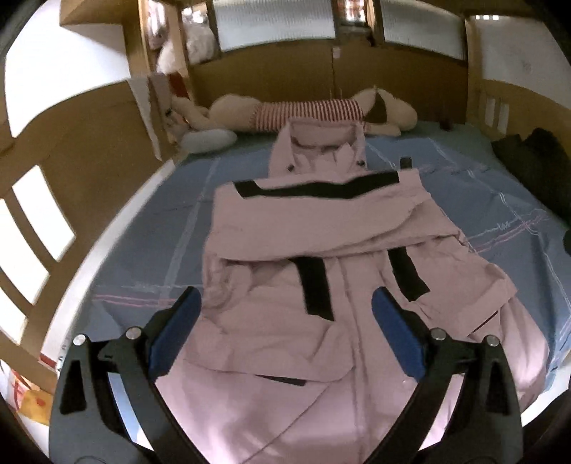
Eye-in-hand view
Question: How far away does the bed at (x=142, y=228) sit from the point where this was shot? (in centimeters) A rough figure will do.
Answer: Roughly 55 cm from the viewpoint.

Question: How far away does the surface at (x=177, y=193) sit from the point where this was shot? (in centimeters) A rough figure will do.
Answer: Roughly 68 cm from the viewpoint.

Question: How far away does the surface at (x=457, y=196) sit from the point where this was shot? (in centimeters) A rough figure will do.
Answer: Roughly 47 cm from the viewpoint.

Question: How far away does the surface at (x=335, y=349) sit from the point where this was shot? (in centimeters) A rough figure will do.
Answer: Roughly 22 cm from the viewpoint.

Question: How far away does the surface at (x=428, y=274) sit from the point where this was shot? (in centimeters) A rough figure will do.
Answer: Roughly 28 cm from the viewpoint.

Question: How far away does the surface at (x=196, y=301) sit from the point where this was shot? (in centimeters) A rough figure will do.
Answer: Roughly 10 cm from the viewpoint.

